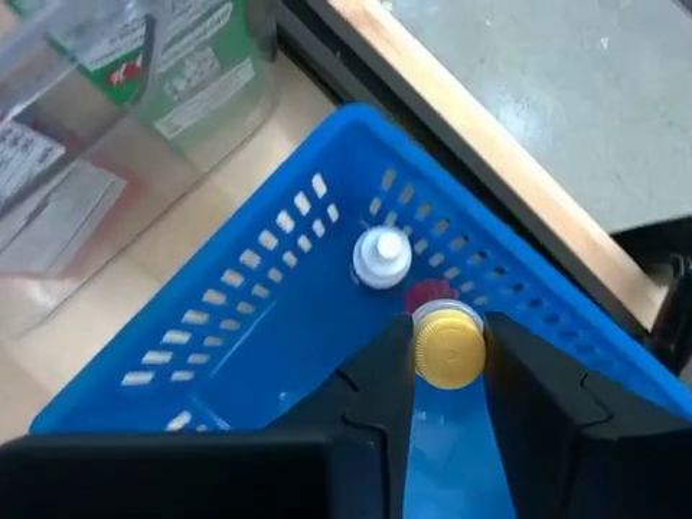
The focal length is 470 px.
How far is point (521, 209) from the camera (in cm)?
17.4
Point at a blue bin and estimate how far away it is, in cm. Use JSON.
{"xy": [228, 389], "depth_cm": 16.1}
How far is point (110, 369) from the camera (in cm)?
10.7
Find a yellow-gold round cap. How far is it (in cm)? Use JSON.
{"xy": [449, 348], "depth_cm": 9.9}
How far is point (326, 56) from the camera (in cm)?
16.5
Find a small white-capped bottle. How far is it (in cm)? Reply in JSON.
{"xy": [381, 258], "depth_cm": 15.3}
